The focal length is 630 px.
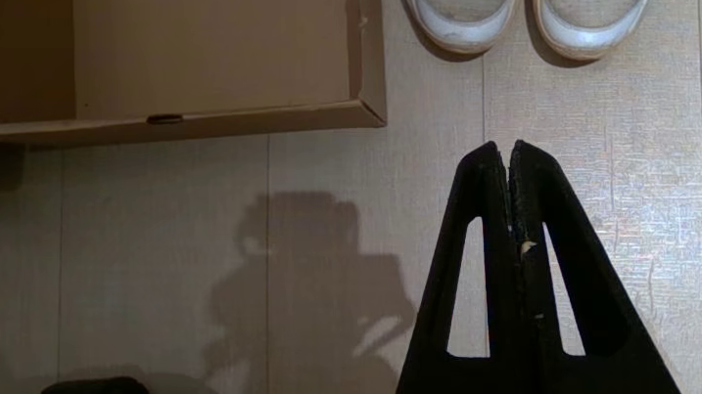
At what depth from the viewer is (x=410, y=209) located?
593 mm

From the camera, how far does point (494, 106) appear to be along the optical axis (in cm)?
57.8

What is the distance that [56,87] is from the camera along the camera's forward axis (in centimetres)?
63.7

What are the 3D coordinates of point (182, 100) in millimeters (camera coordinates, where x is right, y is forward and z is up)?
(-158, 640, 94)

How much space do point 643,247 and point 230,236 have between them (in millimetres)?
389

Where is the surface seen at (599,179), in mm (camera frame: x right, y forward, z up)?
(231, 555, 16)

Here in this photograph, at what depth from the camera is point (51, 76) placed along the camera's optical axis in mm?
632

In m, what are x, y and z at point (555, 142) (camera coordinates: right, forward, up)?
(0.192, 0.567, 0.051)

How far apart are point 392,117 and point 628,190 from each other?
231mm

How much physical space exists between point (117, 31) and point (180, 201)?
0.18m

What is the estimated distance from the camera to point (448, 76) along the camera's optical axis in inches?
23.15

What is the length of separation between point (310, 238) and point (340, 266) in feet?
0.13

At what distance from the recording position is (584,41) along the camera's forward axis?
51.4 cm

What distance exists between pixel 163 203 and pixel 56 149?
12.1 cm

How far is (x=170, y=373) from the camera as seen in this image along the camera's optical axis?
63.8 cm

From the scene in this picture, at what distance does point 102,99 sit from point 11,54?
0.299ft

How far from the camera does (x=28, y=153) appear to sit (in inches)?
26.62

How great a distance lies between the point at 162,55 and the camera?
0.65 meters
